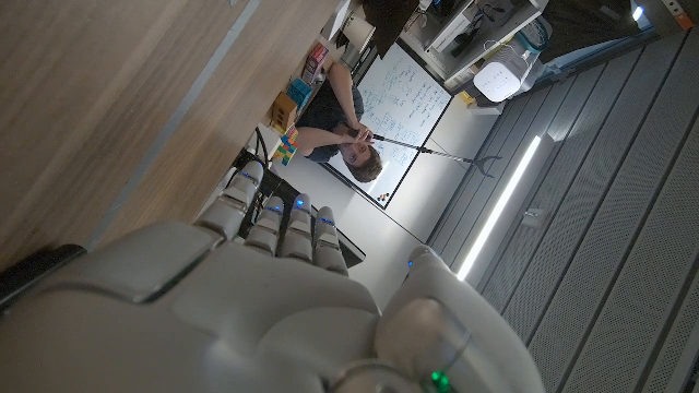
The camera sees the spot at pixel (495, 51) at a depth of 1.86 meters.
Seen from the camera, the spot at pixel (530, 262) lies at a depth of 1.51 meters.
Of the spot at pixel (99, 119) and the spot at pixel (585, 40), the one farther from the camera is the spot at pixel (585, 40).
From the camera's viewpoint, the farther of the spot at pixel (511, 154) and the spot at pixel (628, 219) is the spot at pixel (511, 154).
